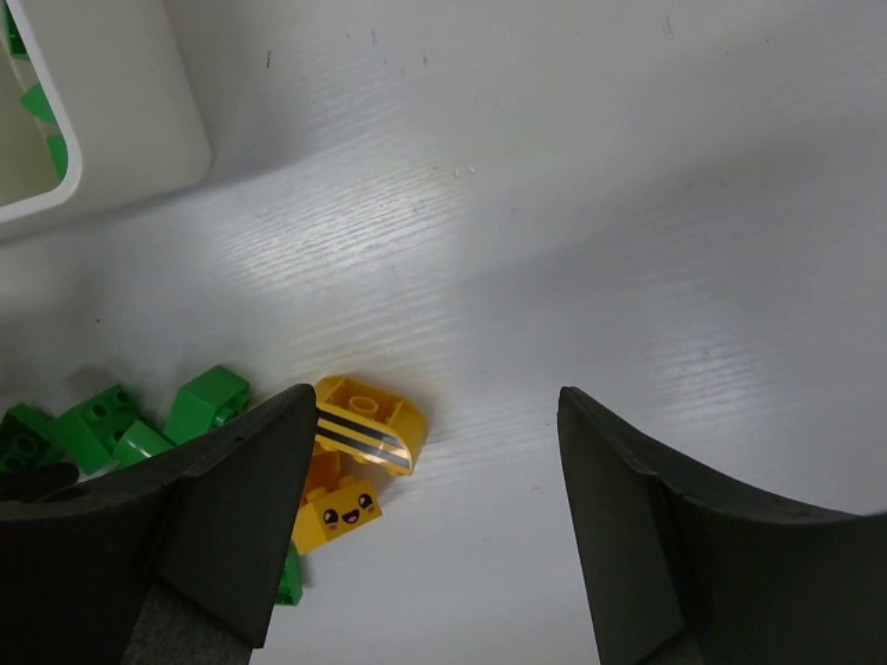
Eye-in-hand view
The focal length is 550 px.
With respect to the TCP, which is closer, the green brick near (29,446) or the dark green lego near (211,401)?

dark green lego

